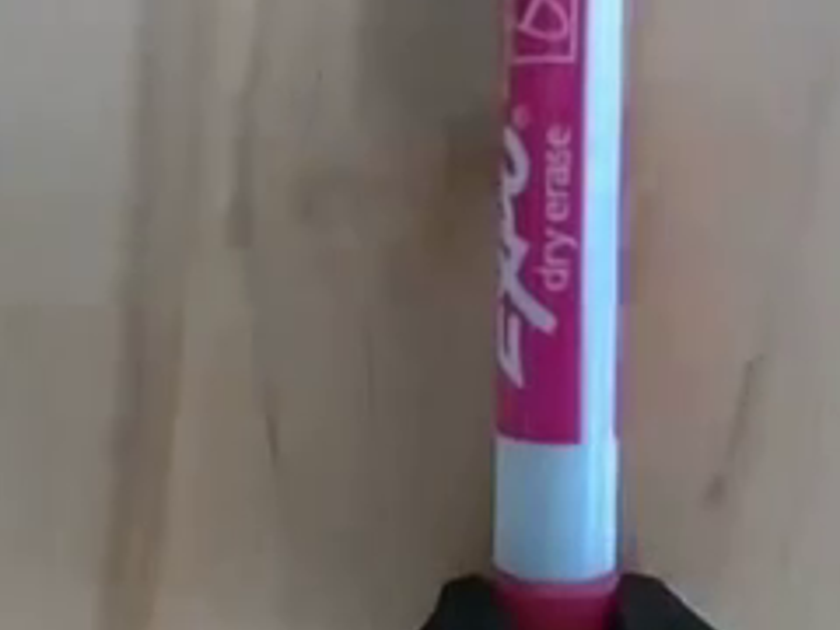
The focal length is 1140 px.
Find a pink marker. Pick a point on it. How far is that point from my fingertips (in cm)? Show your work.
Where the fingertips would meet: at (560, 623), depth ~ 10.9 cm
Pink marker: at (547, 327), depth ~ 9.6 cm
Ahead = object depth - fingertip depth = 9.6 - 10.9 = -1.3 cm
Right of the fingertips ~ -0.2 cm
Down from the fingertips ~ -2.7 cm
Distance = sqrt(ahead**2 + right**2 + down**2) = sqrt((-1.3)**2 + (-0.2)**2 + (-2.7)**2) = 3.0 cm
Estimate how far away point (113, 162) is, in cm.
10.5
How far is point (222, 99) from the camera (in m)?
0.102
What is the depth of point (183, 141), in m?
0.104
